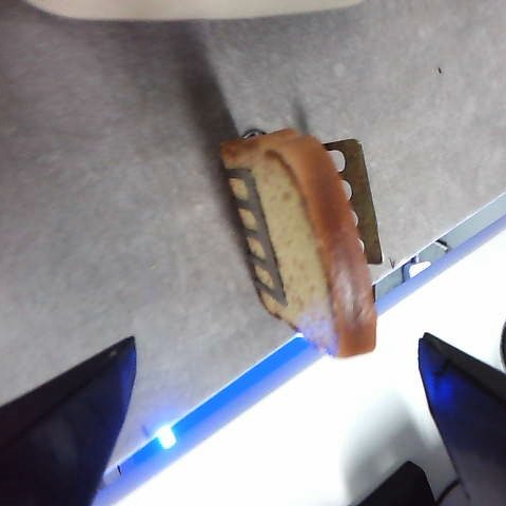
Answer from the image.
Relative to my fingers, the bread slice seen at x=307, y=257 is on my right.
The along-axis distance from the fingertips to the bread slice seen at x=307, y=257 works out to 0.087 metres.
